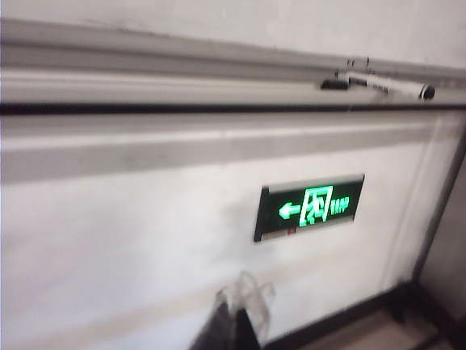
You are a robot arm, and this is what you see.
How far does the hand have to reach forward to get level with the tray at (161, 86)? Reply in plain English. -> The approach-axis offset between the TCP and the tray at (161, 86) is 267 millimetres.
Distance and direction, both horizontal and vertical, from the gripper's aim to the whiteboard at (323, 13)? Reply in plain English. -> The lateral and vertical move bringing the gripper in line with the whiteboard at (323, 13) is 74 millimetres to the right and 28 millimetres up.
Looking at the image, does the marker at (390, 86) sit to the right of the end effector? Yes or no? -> Yes.
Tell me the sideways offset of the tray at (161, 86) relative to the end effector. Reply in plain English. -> To line the gripper up with the tray at (161, 86), it needs to move 88 millimetres to the left.
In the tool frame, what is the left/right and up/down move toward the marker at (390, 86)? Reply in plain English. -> In the gripper's own frame, pointing the fingers straight at the marker at (390, 86) calls for a shift of 152 millimetres to the right and 46 millimetres down.
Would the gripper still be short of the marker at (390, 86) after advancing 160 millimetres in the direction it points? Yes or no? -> Yes.
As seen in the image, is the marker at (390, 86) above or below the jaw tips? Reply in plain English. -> The marker at (390, 86) appears above the jaw tips in the image.
